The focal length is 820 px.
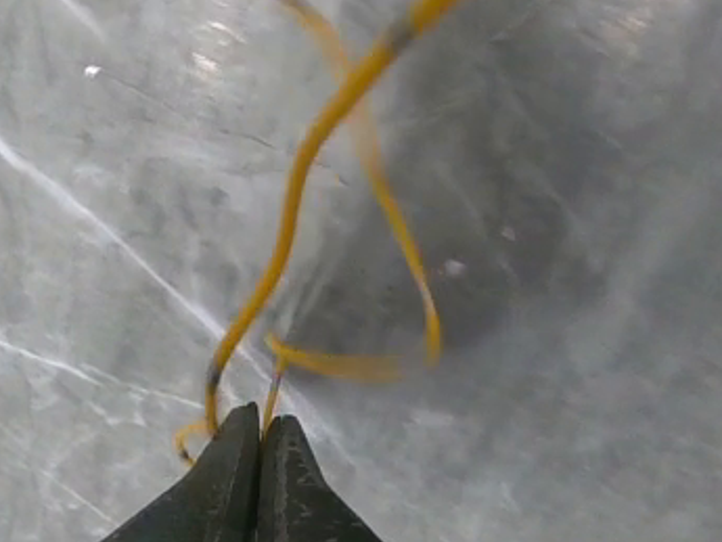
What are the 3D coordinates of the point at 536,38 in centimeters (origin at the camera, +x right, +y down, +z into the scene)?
(2.5, -3.3, 12.2)

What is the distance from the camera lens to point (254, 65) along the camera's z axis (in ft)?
0.425

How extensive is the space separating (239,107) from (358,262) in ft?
0.110

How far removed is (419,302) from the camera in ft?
0.483

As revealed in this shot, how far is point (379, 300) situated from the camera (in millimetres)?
148

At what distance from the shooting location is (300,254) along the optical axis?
146mm

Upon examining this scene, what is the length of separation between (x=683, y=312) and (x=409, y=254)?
47 millimetres

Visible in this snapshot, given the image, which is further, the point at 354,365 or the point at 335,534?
the point at 354,365

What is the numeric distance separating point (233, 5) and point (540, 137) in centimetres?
5.1

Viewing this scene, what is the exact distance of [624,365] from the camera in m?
0.148

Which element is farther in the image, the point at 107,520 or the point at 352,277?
the point at 107,520

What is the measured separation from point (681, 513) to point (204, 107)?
120 mm

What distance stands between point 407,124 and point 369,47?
0.044 ft

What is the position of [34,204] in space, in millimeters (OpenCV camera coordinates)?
(-60, -12, 148)

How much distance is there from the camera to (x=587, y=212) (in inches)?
5.28

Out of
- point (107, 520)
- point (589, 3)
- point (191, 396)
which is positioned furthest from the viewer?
point (107, 520)

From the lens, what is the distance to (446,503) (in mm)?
171

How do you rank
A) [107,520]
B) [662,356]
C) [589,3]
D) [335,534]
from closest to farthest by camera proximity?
[335,534] < [589,3] < [662,356] < [107,520]

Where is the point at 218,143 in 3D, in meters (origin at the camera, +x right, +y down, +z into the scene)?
(-0.024, -0.021, 0.137)

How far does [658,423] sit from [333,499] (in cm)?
8.0

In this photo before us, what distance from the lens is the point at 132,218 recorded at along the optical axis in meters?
0.147

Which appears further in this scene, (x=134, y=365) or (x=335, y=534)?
(x=134, y=365)

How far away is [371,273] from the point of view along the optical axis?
5.73 inches
